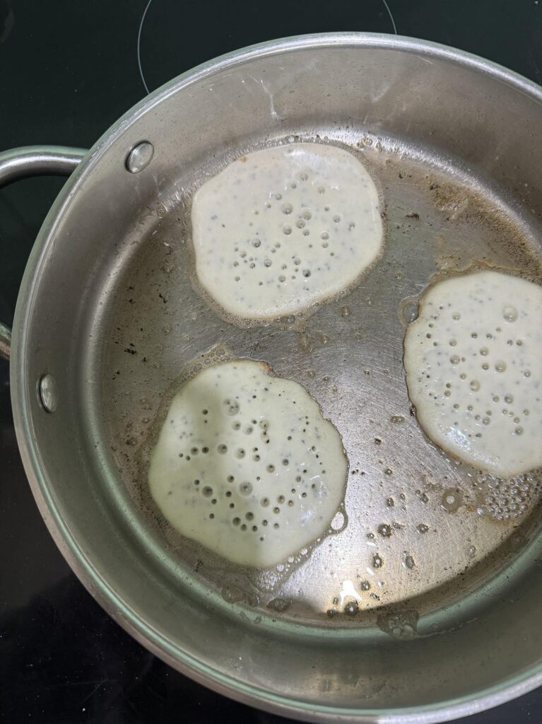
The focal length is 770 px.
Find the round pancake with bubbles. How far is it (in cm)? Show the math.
Pixel: (246, 464)
Endpoints: (193, 377), (300, 548)
Span in the image = √((300 - 193)² + (548 - 377)²) = 202 px
Real span ≈ 9.7 cm
Depth = focal length · real span / span in the image = 770 · 9.7 / 202 = 37.0 cm
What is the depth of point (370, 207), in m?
0.40
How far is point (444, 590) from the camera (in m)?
0.37
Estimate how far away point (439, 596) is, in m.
0.37
